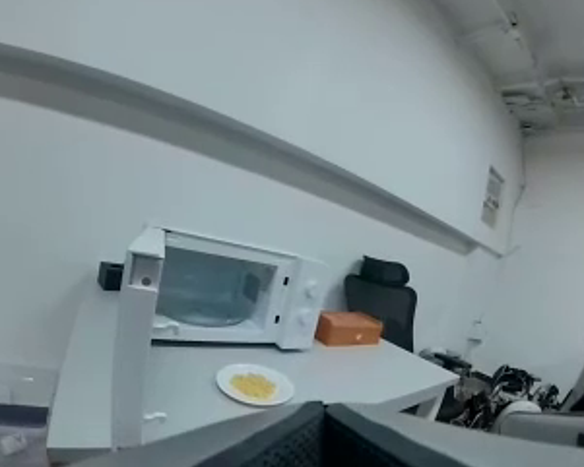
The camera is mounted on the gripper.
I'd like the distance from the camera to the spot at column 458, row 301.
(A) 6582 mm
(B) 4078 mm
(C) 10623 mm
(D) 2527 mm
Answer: (D)
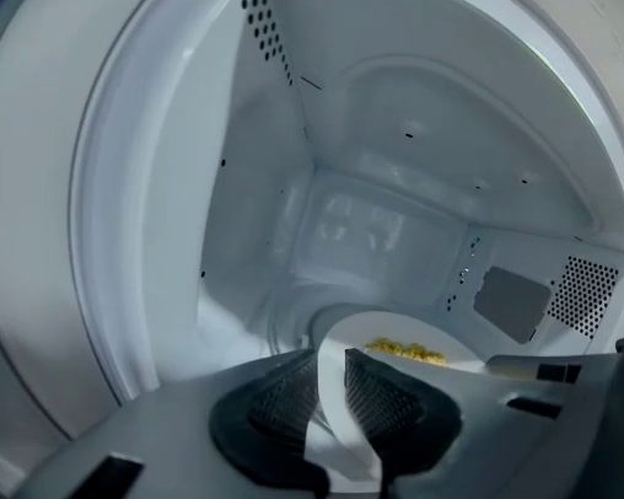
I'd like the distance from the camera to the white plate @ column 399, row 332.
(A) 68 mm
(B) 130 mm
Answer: (B)
